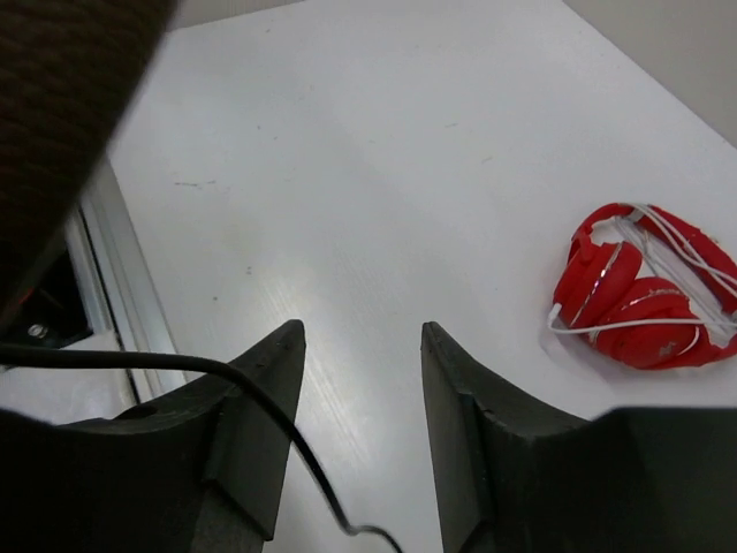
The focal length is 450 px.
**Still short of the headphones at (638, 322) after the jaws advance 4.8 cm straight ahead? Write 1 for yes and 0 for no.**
1

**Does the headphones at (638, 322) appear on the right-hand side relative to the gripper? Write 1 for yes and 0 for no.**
1

